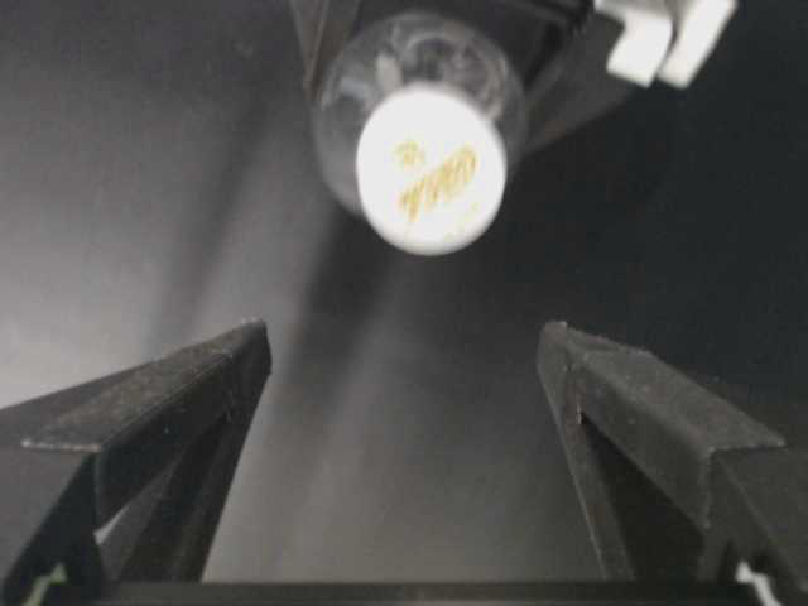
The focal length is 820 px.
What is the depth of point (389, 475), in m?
0.41
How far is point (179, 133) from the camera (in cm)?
36.2
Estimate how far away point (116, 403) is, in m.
0.10
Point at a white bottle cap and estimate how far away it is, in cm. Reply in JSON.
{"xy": [431, 154], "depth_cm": 17.3}
